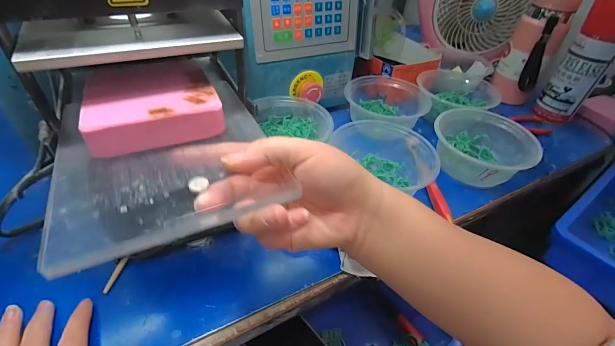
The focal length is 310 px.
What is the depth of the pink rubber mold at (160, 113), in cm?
22.7
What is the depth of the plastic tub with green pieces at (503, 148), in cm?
44.2
